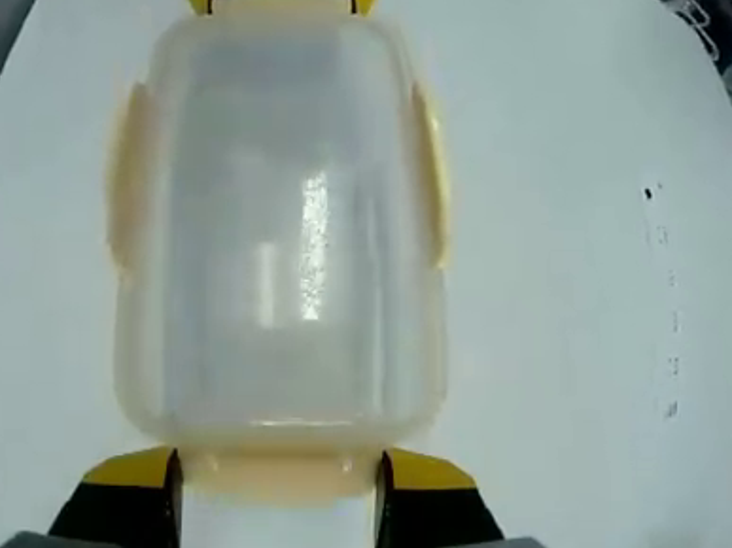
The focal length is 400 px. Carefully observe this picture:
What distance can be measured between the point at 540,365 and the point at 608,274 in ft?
0.34

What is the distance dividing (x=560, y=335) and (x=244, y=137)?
0.797 ft

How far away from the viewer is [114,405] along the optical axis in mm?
180

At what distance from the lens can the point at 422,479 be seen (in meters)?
0.09

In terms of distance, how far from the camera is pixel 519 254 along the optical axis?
0.860ft

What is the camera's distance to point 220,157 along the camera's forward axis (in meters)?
0.18

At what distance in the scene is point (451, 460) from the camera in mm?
227

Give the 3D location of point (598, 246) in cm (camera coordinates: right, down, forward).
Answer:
(19.3, -1.9, 28.7)

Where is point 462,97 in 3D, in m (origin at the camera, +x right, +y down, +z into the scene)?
(0.078, -0.130, 0.275)

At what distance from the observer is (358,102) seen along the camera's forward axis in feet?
0.64

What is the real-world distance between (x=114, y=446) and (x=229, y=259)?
0.13 meters

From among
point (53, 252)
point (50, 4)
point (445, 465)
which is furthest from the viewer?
point (50, 4)

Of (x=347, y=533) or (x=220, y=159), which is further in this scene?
(x=347, y=533)

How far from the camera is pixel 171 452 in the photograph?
0.307ft

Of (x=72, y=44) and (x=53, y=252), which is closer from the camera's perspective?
(x=53, y=252)

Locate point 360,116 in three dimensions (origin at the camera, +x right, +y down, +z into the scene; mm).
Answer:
(0, -80, 194)

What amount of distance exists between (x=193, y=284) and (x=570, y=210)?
272 millimetres

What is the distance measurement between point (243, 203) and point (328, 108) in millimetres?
66

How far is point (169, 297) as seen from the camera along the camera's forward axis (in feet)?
0.52

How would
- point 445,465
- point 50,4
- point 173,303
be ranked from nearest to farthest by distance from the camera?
point 445,465
point 173,303
point 50,4

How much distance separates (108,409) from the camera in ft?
0.59

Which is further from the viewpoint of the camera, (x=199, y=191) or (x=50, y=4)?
(x=50, y=4)
